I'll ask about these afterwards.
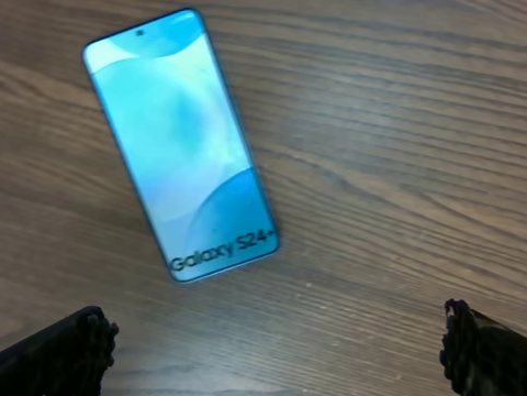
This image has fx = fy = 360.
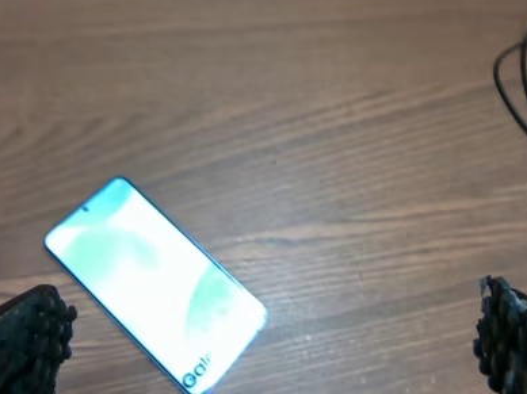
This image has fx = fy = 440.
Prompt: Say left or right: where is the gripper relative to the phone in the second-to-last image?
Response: Right

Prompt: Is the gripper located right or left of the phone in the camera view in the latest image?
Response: Right

